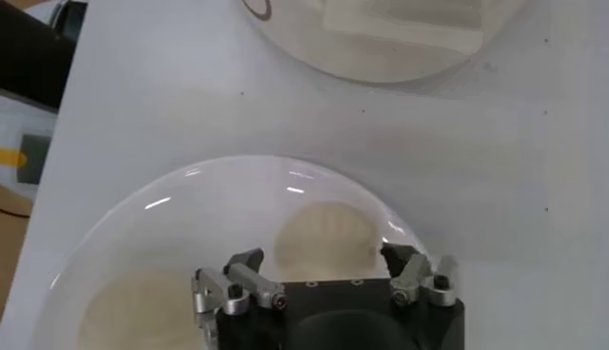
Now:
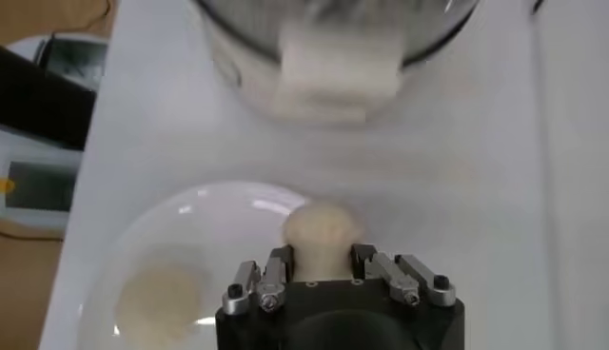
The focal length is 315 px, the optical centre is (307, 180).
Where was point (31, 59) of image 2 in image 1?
[46, 21]
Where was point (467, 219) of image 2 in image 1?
[586, 221]
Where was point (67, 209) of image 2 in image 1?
hidden
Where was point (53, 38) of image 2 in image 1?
[70, 2]
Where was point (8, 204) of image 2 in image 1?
[19, 180]
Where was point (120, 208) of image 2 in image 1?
[100, 187]
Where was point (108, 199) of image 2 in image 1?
[85, 173]
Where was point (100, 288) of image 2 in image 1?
[65, 296]
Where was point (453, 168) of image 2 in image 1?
[565, 148]
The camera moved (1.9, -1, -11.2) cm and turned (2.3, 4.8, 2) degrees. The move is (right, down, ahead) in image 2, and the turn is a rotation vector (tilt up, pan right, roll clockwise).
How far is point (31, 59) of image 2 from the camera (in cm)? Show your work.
Match in image 1: (46, 21)
Lens distortion: small
Corrected for the turn = (46, 21) rotated by (-2.3, -4.8, -2) degrees = (-2, 35)
Parallax in x = -2 - 31 = -33 px
Pixels from centre = -2 - 307 = -309 px
Depth = (focal length * move right - pixels from centre * move ahead) / parallax = (315 * 1.9 - (-309) * (-11.2)) / (-33) = (598.5 - 3460.8) / (-33) = -2862.3 / (-33) = 86.7 cm
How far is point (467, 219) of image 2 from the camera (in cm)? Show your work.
Match in image 1: (586, 221)
Lens distortion: small
Corrected for the turn = (586, 221) rotated by (-2.3, -4.8, -2) degrees = (545, 222)
Parallax in x = 545 - 467 = 78 px
Pixels from centre = 545 - 307 = 238 px
Depth = (focal length * move right - pixels from centre * move ahead) / parallax = (315 * 1.9 - 238 * (-11.2)) / 78 = (598.5 - (-2665.6)) / 78 = 3264.1 / 78 = 41.8 cm
